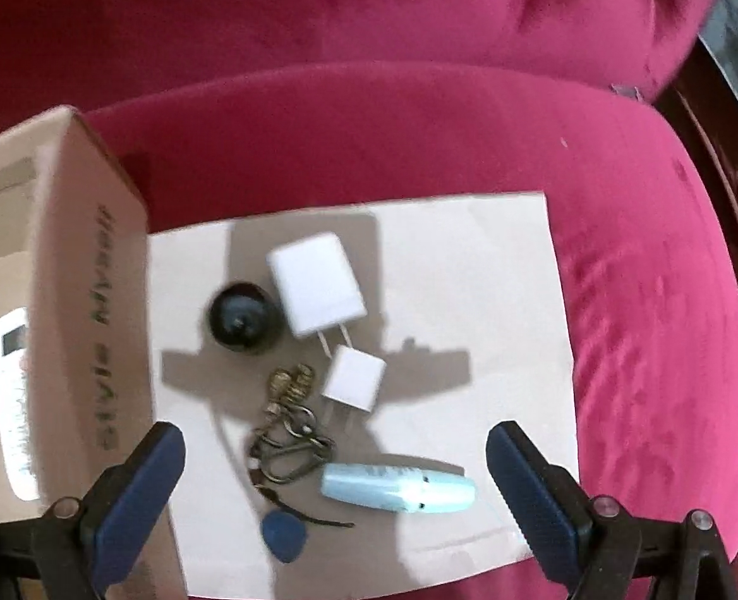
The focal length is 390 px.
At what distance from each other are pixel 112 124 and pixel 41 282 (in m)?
0.238

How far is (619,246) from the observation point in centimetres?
27.1

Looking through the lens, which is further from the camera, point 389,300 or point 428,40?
point 428,40

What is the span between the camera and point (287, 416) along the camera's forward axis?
0.699ft

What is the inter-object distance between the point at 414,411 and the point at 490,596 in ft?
0.471

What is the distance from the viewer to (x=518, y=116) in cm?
29.7

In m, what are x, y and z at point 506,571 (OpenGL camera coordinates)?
(0.095, -0.176, -0.200)

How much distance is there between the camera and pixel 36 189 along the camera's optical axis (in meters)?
0.115

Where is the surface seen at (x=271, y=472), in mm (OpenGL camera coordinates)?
(-55, -99, -204)

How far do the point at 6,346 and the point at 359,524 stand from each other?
0.269 metres

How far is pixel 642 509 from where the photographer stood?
0.225 m

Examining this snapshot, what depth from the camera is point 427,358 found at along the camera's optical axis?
0.229m

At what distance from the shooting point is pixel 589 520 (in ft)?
0.205

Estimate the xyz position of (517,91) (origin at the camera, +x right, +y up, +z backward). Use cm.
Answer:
(14.2, 19.4, -31.0)

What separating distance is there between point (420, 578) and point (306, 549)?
7.2cm

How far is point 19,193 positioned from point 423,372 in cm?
28.1

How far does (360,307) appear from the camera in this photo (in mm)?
208

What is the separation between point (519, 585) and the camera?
0.647ft

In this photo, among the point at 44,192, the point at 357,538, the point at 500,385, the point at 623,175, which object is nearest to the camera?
the point at 44,192

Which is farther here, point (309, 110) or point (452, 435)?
point (309, 110)

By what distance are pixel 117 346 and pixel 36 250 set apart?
0.077 m

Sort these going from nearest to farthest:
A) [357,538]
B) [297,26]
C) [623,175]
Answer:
[357,538] < [297,26] < [623,175]

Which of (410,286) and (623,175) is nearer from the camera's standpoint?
(410,286)
